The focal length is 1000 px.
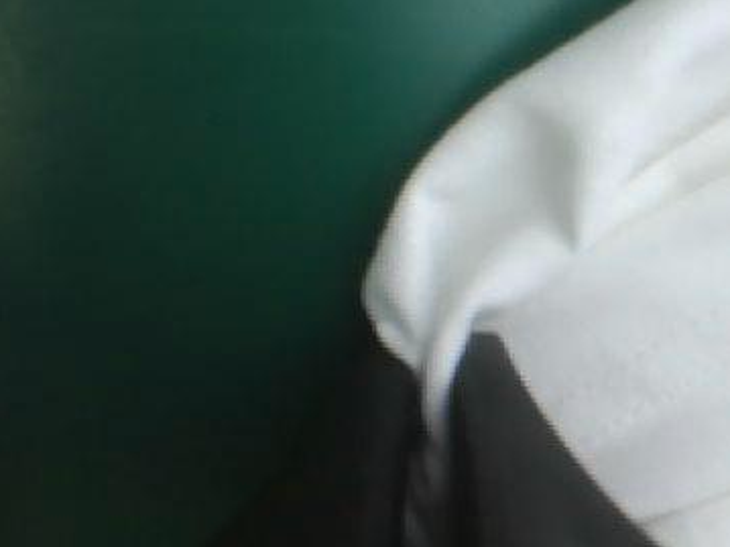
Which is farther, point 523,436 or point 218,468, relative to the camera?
point 218,468

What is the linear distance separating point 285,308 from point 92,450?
1.15 inches

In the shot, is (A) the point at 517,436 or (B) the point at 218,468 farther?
(B) the point at 218,468

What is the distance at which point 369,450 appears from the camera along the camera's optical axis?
3.60 inches

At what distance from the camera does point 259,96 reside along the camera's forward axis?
0.11 meters

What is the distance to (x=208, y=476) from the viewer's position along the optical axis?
130 millimetres

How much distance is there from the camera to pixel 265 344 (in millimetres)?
122

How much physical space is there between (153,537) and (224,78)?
6.0 centimetres

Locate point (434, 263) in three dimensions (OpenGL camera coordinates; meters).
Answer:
(0.008, 0.001, -0.112)

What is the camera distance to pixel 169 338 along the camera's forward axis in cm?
12.1

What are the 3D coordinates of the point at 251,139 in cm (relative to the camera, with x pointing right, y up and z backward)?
(-1.3, 1.5, -11.1)

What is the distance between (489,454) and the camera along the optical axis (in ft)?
0.30

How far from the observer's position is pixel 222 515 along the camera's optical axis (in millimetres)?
131

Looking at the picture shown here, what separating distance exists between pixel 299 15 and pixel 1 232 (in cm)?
4.1

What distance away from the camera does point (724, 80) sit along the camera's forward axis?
10.5cm

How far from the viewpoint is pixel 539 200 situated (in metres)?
0.11

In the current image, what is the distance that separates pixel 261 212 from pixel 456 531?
0.04m

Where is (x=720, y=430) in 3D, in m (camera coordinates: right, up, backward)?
(0.040, -0.018, -0.116)
